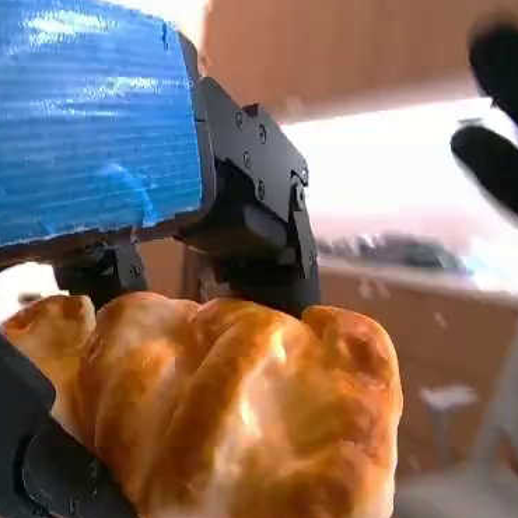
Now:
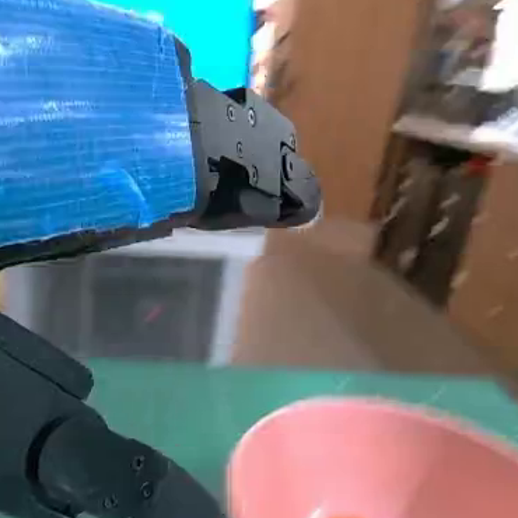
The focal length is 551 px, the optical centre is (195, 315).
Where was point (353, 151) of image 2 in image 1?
[156, 271]
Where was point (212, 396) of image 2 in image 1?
out of view
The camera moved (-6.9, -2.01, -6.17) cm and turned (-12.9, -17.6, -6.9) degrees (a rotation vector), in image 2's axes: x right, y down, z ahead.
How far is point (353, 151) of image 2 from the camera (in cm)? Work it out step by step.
In image 1: (156, 271)
Lens distortion: small
Corrected for the turn = (156, 271) rotated by (12.9, 17.6, 6.9) degrees = (344, 144)
Shift in x = 344 - 353 = -9 px, too small to triangulate
Estimated depth: about 306.8 cm
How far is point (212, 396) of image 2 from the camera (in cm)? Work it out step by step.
In image 1: out of view, so can't triangulate
Estimated depth: about 52.3 cm
